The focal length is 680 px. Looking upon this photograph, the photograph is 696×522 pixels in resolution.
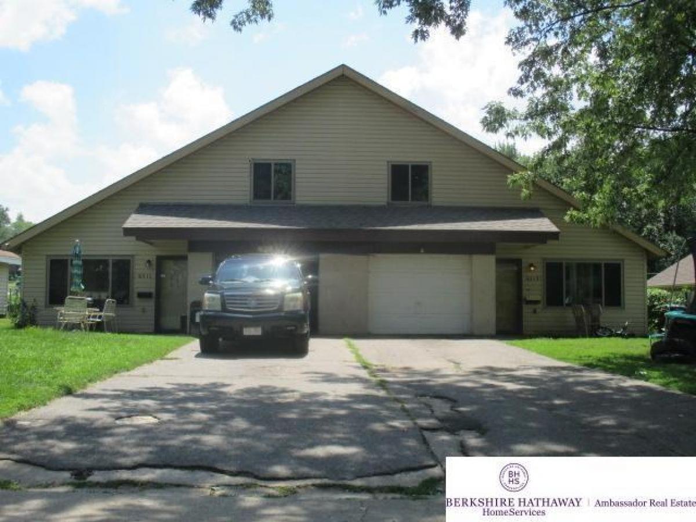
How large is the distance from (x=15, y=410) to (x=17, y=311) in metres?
16.2

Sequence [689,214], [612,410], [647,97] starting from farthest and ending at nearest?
[689,214] > [647,97] > [612,410]

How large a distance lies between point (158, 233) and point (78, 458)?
13877 mm

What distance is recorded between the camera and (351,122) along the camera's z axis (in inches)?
840

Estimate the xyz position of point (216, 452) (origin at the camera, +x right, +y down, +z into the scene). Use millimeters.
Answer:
(-1107, 1603, 5695)

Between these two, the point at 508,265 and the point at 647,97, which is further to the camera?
the point at 508,265

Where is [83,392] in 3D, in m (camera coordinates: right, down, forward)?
(-3.25, 1.62, 8.34)

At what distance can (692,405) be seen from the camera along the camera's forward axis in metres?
7.95

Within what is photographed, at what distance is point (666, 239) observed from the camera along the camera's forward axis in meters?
46.0

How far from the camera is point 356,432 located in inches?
254

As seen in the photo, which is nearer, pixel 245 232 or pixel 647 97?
pixel 647 97

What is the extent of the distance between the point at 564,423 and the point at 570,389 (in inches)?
94.2

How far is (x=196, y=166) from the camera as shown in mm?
21062

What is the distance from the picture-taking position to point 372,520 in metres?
4.23

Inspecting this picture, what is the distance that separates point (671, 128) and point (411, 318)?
8.76 meters

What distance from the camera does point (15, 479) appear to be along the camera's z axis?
4965 mm

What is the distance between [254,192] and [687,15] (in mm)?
13167

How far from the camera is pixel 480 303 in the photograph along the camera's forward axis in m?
19.9

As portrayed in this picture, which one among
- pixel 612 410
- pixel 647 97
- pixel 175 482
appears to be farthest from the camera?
pixel 647 97

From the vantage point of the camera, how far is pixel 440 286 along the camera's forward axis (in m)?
20.0

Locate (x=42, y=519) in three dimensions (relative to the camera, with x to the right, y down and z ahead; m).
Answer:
(-1.87, 1.58, 4.16)

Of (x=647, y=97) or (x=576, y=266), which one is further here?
(x=576, y=266)

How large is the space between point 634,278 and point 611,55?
369 inches
